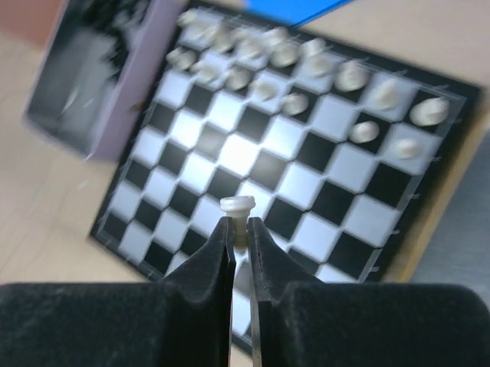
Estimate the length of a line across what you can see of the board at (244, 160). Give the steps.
Real size ≈ 27.3 cm
Endpoints: (140, 126), (416, 216)
Apparent size = √((416 - 140)² + (216 - 126)²) = 290 px
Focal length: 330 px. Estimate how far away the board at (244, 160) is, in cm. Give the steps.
Distance = focal length × real size / apparent size = 330 × 27.3 / 290 = 31.1 cm
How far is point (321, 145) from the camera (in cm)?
28.0
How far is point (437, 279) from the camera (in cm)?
25.8
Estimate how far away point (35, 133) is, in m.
0.43
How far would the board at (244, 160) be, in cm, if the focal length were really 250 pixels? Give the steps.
Distance = focal length × real size / apparent size = 250 × 27.3 / 290 = 23.5 cm
